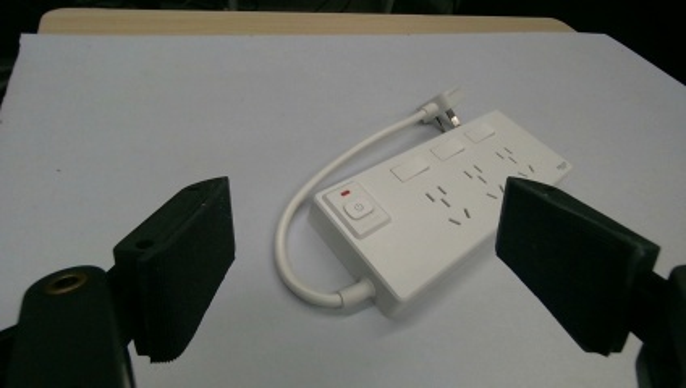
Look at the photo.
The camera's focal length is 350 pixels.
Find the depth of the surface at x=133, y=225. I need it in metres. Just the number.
0.216
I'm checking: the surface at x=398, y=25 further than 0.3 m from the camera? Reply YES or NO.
YES
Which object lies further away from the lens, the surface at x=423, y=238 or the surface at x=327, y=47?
surface at x=327, y=47
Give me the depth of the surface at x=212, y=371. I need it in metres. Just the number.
0.175
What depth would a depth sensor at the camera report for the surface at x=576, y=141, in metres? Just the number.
0.357
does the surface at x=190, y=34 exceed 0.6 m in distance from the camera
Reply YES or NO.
NO
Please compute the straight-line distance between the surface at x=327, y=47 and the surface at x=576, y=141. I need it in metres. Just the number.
0.281
